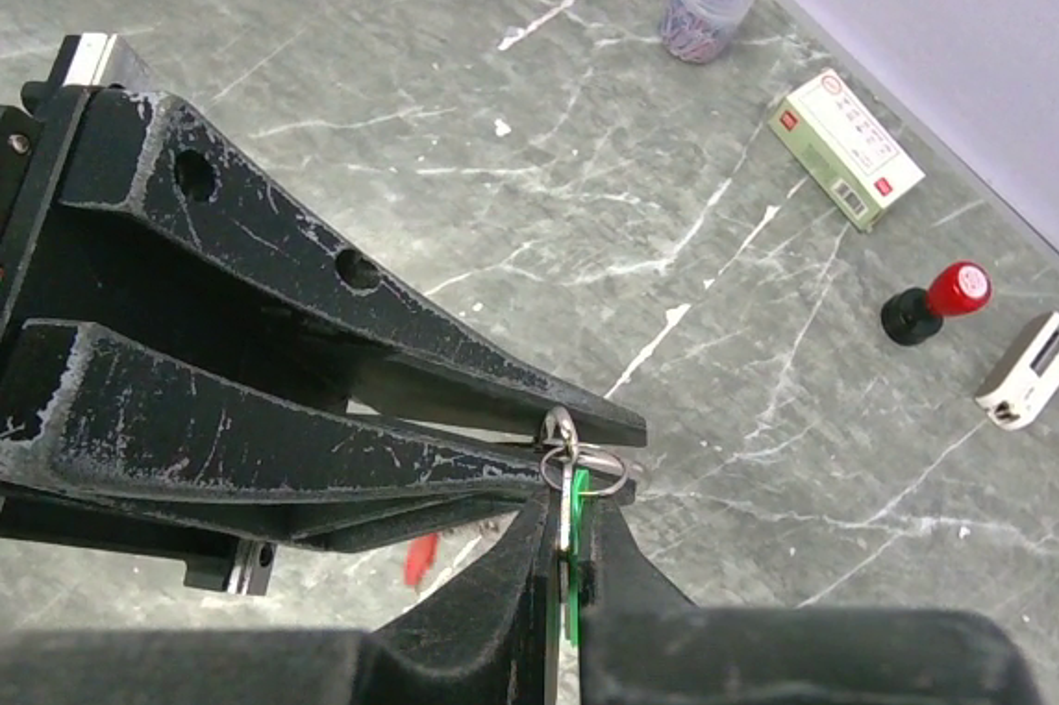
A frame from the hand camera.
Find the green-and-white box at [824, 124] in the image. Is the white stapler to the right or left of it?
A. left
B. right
B
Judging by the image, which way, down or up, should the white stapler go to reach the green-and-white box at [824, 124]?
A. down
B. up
B
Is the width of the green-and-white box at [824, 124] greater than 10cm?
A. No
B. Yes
A
